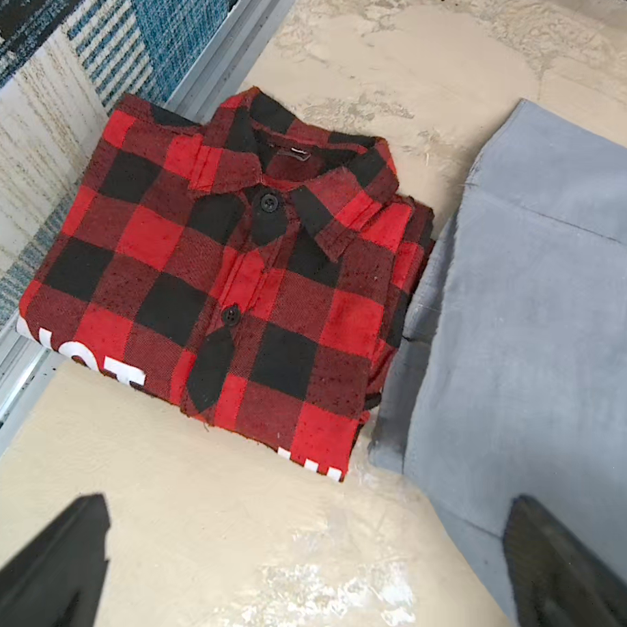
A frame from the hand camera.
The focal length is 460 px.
Q1. I'd like to know the width of the red-and-black plaid shirt at 227,277.
A1. I'd put it at 258 mm.

Q2. camera to the red-and-black plaid shirt at 227,277 distance pls
A2. Close to 320 mm.

